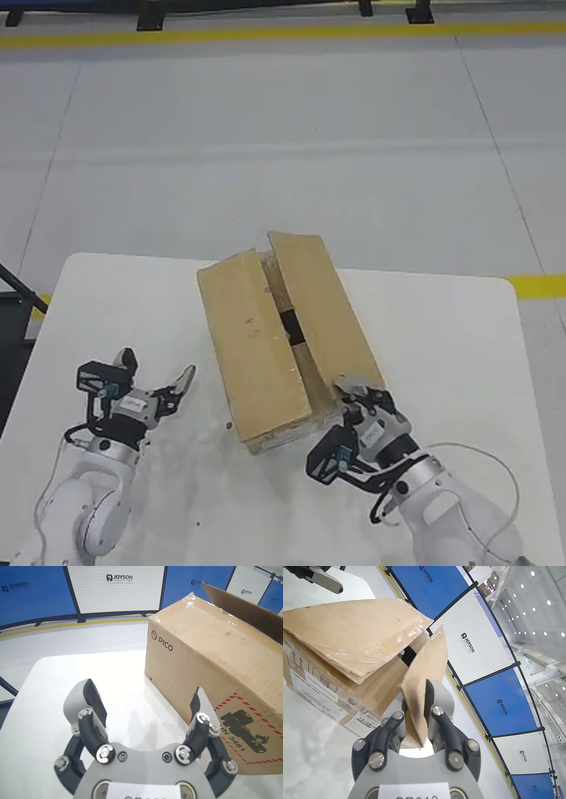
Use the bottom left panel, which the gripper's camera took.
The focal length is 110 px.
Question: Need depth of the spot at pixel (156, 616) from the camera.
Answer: Roughly 0.18 m

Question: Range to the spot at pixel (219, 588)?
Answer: Roughly 1.91 m

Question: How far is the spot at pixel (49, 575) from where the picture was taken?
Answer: Roughly 1.27 m

